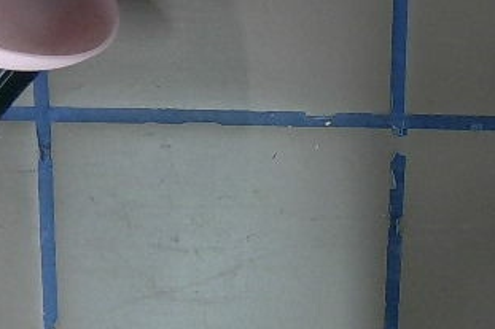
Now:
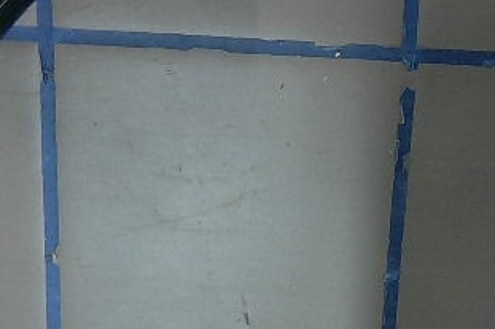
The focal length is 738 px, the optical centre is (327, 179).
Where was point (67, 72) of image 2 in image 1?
[64, 149]
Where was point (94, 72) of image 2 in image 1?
[90, 148]
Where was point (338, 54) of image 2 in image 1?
[328, 123]
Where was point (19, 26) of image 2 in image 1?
[17, 107]
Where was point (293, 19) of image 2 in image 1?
[283, 91]
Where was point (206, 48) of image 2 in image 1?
[199, 122]
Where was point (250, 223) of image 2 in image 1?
[247, 291]
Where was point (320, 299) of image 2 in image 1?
out of view
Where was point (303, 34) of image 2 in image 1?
[293, 105]
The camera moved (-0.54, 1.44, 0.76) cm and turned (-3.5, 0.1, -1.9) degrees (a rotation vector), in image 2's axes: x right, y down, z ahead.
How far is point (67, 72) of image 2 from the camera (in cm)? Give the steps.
Same point in image 1: (64, 149)
Lens distortion: small
Without the rotation = (64, 149) rotated by (3.5, -0.1, 1.9) degrees = (63, 95)
Parallax in y = 95 - 72 = 23 px
Pixels from centre = 95 - 179 = -84 px
Depth = (focal length * move down - pixels from centre * move ahead) / parallax = (738 * 1.44 - (-84) * 0.76) / 23 = (1062.72 - (-63.84)) / 23 = 1126.56 / 23 = 49.0 cm
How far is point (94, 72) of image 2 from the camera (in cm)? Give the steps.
Same point in image 1: (90, 148)
Lens distortion: small
Without the rotation = (90, 148) rotated by (3.5, -0.1, 1.9) degrees = (89, 95)
Parallax in y = 95 - 72 = 23 px
Pixels from centre = 95 - 179 = -84 px
Depth = (focal length * move down - pixels from centre * move ahead) / parallax = (738 * 1.44 - (-84) * 0.76) / 23 = (1062.72 - (-63.84)) / 23 = 1126.56 / 23 = 49.0 cm
